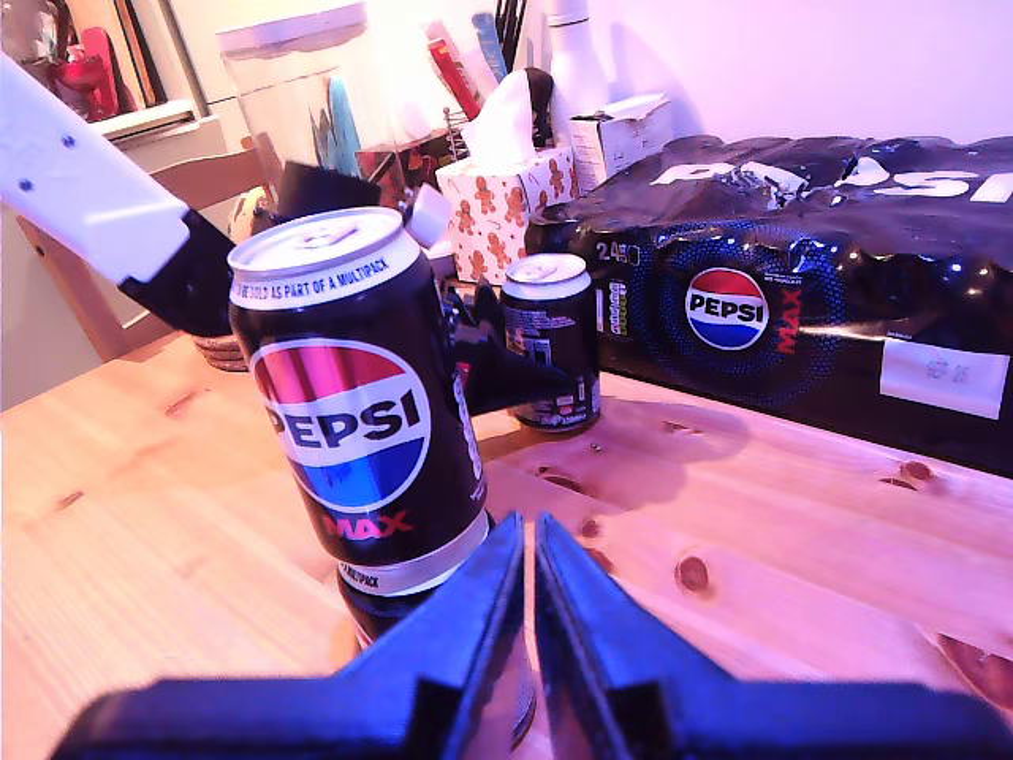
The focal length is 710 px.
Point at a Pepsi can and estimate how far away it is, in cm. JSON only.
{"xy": [339, 325], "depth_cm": 20.4}
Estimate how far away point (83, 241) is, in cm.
36.7
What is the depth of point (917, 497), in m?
0.39
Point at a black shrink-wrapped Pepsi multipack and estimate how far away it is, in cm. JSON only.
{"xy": [817, 281], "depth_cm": 42.4}
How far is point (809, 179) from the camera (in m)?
0.54
